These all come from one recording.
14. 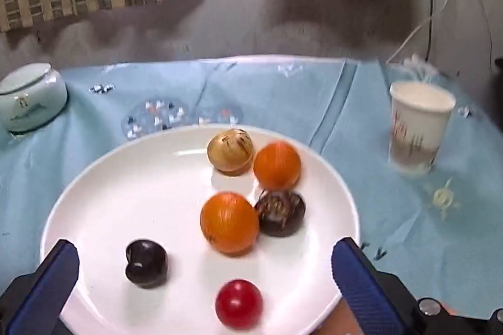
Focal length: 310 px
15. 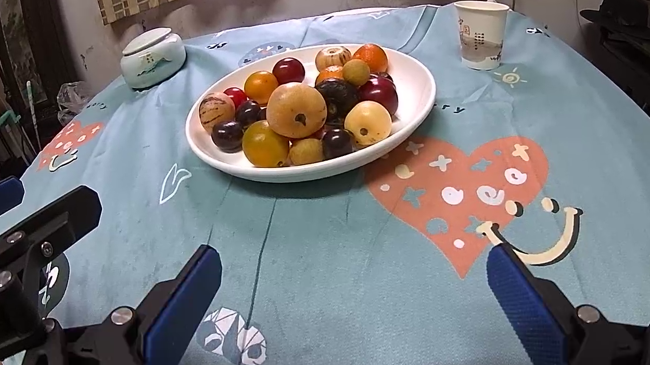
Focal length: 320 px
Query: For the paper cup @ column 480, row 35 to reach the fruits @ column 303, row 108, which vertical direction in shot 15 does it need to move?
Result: down
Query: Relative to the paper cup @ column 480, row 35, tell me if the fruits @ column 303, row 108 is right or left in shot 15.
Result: left
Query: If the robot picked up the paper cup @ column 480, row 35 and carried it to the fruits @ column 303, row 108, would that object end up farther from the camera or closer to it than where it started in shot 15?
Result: closer
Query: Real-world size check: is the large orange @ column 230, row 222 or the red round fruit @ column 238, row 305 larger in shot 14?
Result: large orange
